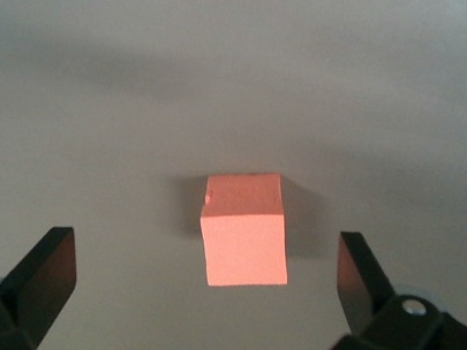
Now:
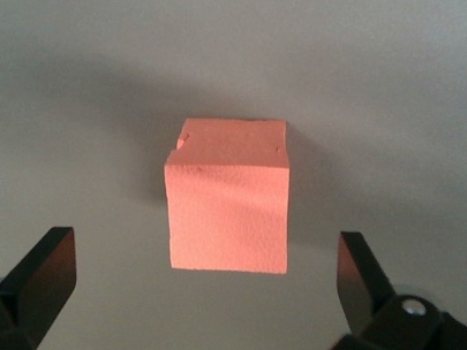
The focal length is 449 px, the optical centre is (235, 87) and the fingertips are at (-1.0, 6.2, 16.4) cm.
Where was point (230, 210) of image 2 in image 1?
[246, 244]
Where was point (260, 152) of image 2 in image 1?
[263, 202]
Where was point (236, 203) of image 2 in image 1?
[250, 239]
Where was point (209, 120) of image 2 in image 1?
[225, 176]
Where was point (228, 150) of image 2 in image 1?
[241, 202]
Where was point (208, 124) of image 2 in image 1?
[225, 181]
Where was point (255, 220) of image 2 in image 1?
[263, 250]
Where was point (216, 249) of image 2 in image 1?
[238, 271]
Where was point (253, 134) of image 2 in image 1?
[257, 187]
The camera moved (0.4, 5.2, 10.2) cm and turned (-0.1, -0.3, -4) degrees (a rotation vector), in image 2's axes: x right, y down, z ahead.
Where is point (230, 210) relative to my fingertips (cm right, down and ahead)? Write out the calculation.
Match in image 1: (246, 244)
Lens distortion: small
Without the rotation = (246, 244) rotated by (0.1, 0.3, 4) degrees = (237, 244)
Shift in y = 244 - 210 = 34 px
Pixels from centre = 244 - 87 = 157 px
Depth = (focal length * move down - pixels from centre * move ahead) / shift = (449 * 5.2 - 157 * 10.2) / 34 = (2334.8 - 1601.4) / 34 = 733.4 / 34 = 21.6 cm
Right of the camera = (x - centre x) * depth / focal length = (230 - 235) * 21.6 / 449 = -0.2 cm
Down from the camera = (y - centre y) * depth / focal length = (210 - 87) * 21.6 / 449 = 5.9 cm
From the fingertips = (right, down, depth) - fingertips = (-0.2, 5.9, 21.6) - (-1.0, 6.2, 16.4) = (0.8, -0.3, 5.2) cm
Between the fingers? no
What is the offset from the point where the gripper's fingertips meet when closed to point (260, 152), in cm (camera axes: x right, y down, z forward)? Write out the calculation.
Match in image 1: (263, 202)
Lens distortion: small
Without the rotation = (263, 202) rotated by (0.1, 0.3, 4) degrees = (257, 203)
Shift in y = 203 - 152 = 51 px
Pixels from centre = 203 - 87 = 116 px
Depth = (focal length * move down - pixels from centre * move ahead) / shift = (449 * 5.2 - 116 * 10.2) / 51 = (2334.8 - 1183.2) / 51 = 1151.6 / 51 = 22.6 cm
Right of the camera = (x - centre x) * depth / focal length = (260 - 235) * 22.6 / 449 = 1.3 cm
Down from the camera = (y - centre y) * depth / focal length = (152 - 87) * 22.6 / 449 = 3.3 cm
From the fingertips = (right, down, depth) - fingertips = (1.3, 3.3, 22.6) - (-1.0, 6.2, 16.4) = (2.3, -2.9, 6.2) cm
Between the fingers? no
